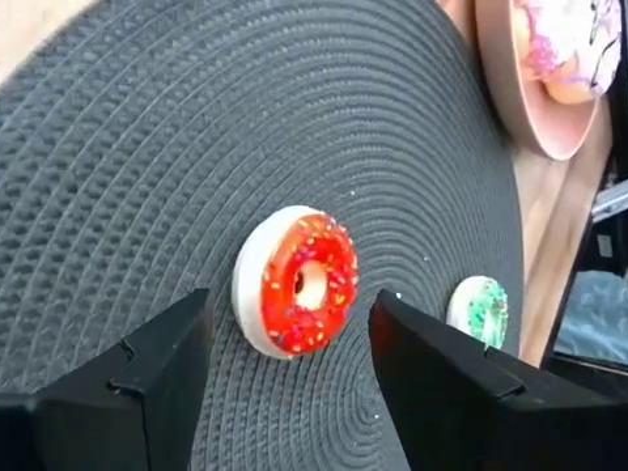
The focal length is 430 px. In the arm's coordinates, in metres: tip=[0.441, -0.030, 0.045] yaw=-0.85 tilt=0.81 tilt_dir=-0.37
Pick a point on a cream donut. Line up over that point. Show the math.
Cream donut: at (296, 270)
Spot straight below the gripper: (244, 304)
Gap right in the picture ≈ 0.016 m
Gap up in the picture ≈ 0.010 m
Picture right, in the arm's axes = (cos(yaw), sin(yaw)) = (cos(-0.85), sin(-0.85)) = (0.660, -0.751)
Picture up, in the arm's axes = (-sin(yaw), cos(yaw)) = (0.751, 0.660)
Move = gap right × picture right + gap up × picture up = 0.016 × (0.660, -0.751) + 0.010 × (0.751, 0.660) = (0.018, -0.005) m
Target = tip + move = (0.441, -0.030) + (0.018, -0.005) = (0.459, -0.035) m
Length of the move = √(0.018² + (-0.005)²) = 0.019 m
Lined up before moving (within 0.02 m)? 0.019 < 0.02, so yes
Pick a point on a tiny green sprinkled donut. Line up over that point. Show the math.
Tiny green sprinkled donut: at (479, 314)
Spot straight below the gripper: (244, 304)
Gap right in the picture ≈ 0.160 m
Gap up in the picture ≈ -0.022 m
Picture right, in the arm's axes = (cos(yaw), sin(yaw)) = (cos(-0.85), sin(-0.85)) = (0.660, -0.751)
Picture up, in the arm's axes = (-sin(yaw), cos(yaw)) = (0.751, 0.660)
Move = gap right × picture right + gap up × picture up = 0.160 × (0.660, -0.751) + (-0.022) × (0.751, 0.660) = (0.089, -0.135) m
Target = tip + move = (0.441, -0.030) + (0.089, -0.135) = (0.530, -0.165) m
Length of the move = √(0.089² + (-0.135)²) = 0.162 m
Lined up before moving (within 0.02 m)? 0.162 ≥ 0.02, so no
